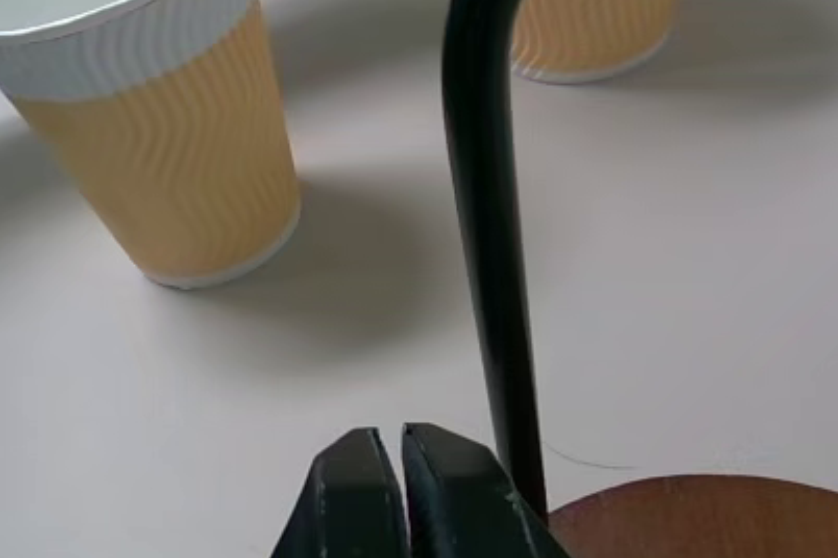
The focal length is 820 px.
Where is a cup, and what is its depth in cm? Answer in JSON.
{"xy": [111, 15], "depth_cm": 17.7}
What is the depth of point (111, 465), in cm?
20.4
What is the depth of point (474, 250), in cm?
7.9
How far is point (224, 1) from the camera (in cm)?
19.0
